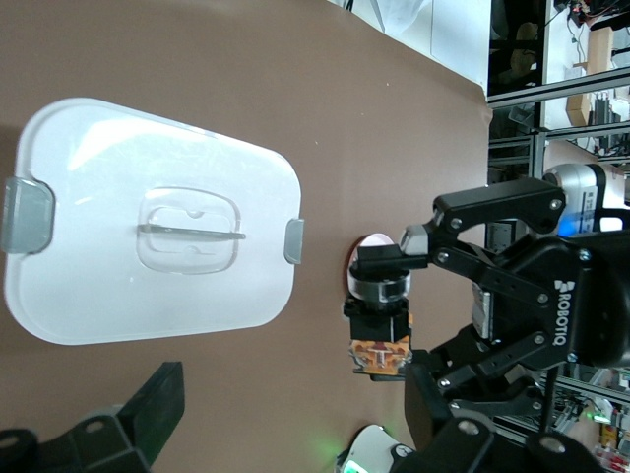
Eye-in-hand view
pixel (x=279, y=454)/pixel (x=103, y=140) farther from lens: Pixel (x=279, y=454)
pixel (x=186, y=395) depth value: 605 mm
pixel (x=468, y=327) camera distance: 234 mm
